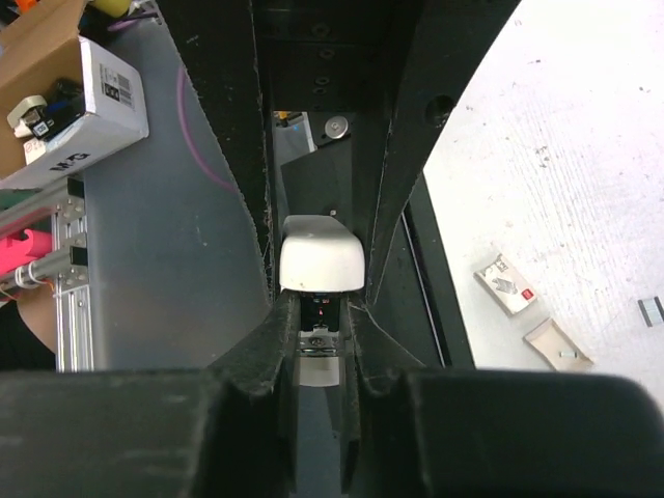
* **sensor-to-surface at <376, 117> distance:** 124 mm
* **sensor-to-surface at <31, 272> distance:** 661 mm
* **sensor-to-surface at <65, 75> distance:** 632 mm
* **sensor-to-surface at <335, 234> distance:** 136 mm
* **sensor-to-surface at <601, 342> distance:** 359 mm
